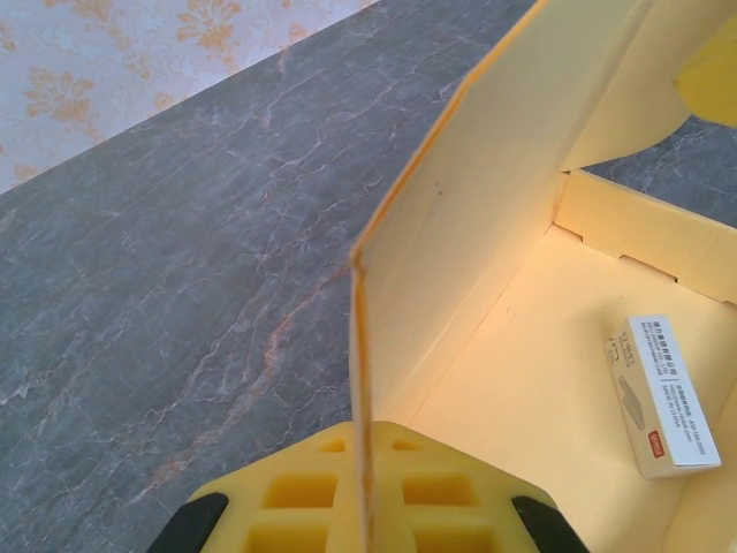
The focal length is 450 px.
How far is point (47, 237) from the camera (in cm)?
34.9
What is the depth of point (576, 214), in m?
0.215
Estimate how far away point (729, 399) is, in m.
0.178
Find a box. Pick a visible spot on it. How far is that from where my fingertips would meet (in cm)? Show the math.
Where the fingertips would meet: pixel (368, 445), depth ≈ 9.4 cm
Box: pixel (669, 431), depth ≈ 15.3 cm
Forward = object depth - fingertip depth = 15.3 - 9.4 = 5.9 cm
Right of the fingertips ≈ 10.3 cm
Down from the fingertips ≈ 1.8 cm
Total distance = √(forward² + right² + down²) = √(5.9² + 10.3² + 1.8²) = 12.0 cm
